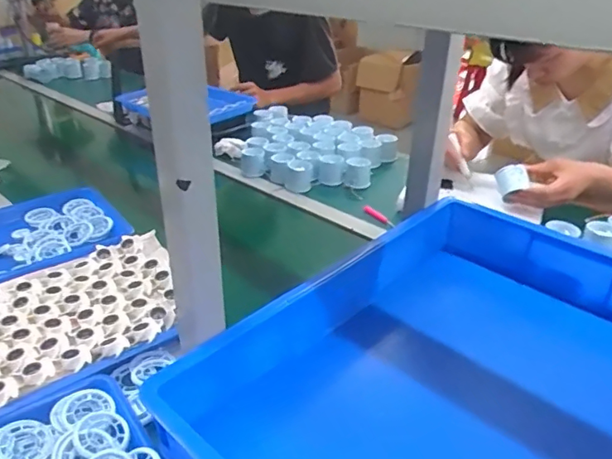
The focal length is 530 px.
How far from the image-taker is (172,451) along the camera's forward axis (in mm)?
559

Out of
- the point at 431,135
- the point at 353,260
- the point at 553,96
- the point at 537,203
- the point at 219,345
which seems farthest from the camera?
the point at 553,96

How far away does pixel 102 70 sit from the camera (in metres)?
2.181

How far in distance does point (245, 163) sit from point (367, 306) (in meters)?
0.565

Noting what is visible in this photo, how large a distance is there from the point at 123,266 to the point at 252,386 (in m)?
0.322

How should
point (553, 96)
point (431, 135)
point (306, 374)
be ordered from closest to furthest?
1. point (306, 374)
2. point (431, 135)
3. point (553, 96)

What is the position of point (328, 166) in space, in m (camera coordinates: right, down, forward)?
(0.048, -0.137, 1.166)

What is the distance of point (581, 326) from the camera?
2.615 feet

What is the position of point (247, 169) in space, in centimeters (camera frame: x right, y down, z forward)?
(-13.7, -14.0, 122.4)

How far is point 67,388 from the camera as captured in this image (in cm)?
61.3

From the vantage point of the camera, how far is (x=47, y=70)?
6.916ft

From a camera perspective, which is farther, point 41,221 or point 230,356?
point 41,221

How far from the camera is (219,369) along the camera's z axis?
1.961ft

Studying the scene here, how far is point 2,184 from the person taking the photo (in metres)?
1.187

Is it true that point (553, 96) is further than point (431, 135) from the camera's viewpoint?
Yes

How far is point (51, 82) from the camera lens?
214.9cm

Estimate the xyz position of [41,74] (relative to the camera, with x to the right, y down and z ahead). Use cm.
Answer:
(-109.0, -63.8, 211.2)

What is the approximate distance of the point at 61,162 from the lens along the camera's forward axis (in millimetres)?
2295

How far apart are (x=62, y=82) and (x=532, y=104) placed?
5.968 ft

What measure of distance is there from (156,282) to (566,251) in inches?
23.78

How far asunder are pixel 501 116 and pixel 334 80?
0.643m

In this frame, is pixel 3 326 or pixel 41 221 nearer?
pixel 3 326

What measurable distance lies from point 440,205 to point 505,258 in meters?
0.128
